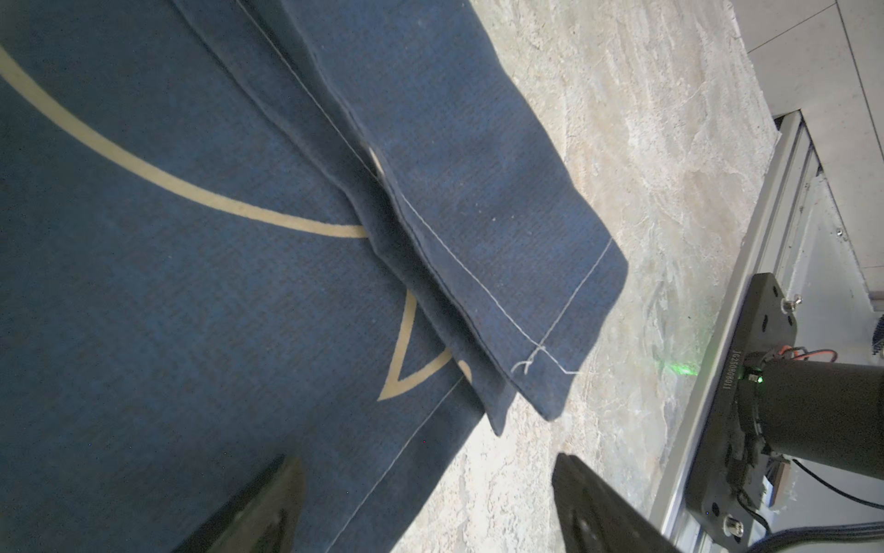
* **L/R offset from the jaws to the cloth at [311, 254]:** Left 4.1 cm.
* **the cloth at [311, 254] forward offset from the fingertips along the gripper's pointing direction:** 3.3 cm.
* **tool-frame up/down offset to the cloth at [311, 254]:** Up 4.9 cm.
